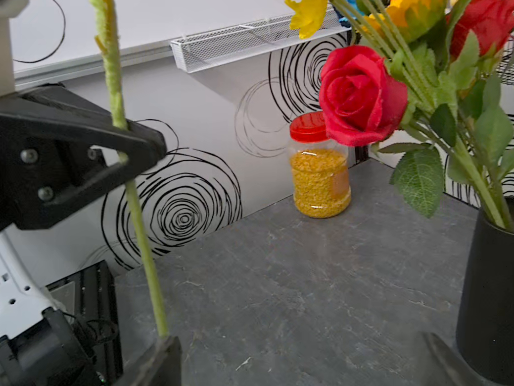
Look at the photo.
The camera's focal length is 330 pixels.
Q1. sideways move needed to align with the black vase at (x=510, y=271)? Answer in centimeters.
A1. right by 21.8

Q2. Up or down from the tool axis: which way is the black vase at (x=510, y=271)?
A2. down

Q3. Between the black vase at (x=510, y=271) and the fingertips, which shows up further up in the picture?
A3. the black vase at (x=510, y=271)

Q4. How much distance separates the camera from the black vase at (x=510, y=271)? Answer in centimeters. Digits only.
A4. 34.2

